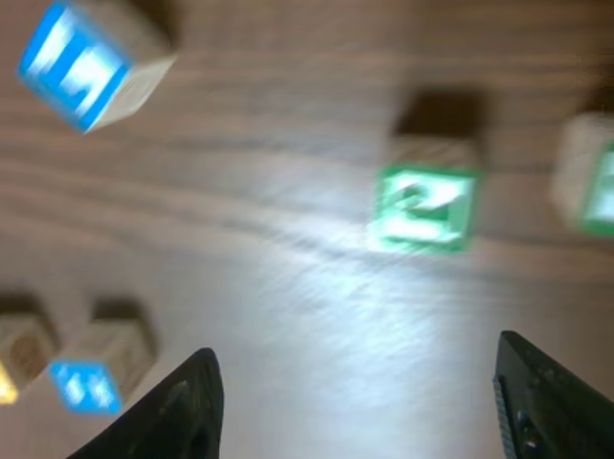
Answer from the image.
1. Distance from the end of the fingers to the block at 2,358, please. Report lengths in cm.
21.3 centimeters.
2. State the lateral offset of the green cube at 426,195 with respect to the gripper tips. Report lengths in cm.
2.5 centimeters right.
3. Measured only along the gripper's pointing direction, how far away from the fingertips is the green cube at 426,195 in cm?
6.1 centimeters.
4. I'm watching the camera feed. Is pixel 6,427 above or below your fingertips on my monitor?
Below.
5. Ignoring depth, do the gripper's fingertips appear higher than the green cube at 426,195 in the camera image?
No.
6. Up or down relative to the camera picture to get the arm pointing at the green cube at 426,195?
Up.
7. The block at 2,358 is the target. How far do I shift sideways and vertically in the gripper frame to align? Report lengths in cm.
16.8 centimeters left, 8.7 centimeters down.
